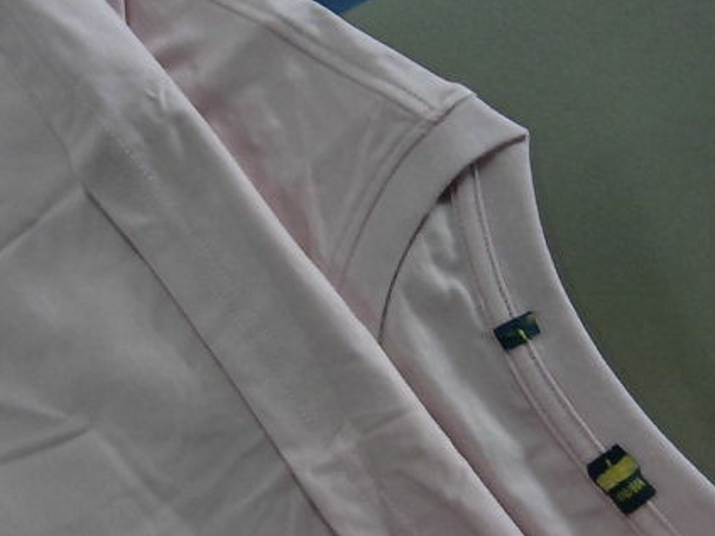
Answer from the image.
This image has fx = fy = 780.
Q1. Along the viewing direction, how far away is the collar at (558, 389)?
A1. 23.6 cm

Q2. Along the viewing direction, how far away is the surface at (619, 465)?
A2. 23.1 cm

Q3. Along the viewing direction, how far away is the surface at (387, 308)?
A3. 24.5 cm

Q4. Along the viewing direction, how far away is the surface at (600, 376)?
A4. 23.5 cm

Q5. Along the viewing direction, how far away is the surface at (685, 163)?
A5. 24.0 cm

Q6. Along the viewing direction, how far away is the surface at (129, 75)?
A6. 25.5 cm

